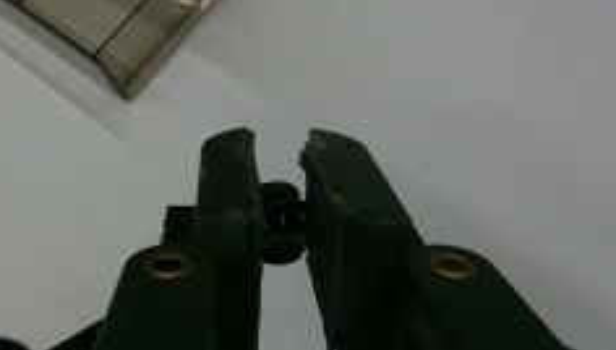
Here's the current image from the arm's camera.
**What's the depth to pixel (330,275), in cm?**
Approx. 8.1 centimeters.

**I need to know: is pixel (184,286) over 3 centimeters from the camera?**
Yep.

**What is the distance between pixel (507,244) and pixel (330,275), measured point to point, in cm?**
Approx. 13.1 centimeters.

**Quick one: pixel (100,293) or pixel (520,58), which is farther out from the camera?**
Pixel (520,58).

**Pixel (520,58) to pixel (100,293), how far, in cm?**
Approx. 17.5 centimeters.

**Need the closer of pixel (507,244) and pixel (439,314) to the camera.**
Pixel (439,314).

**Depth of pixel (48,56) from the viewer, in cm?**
Approx. 22.5 centimeters.

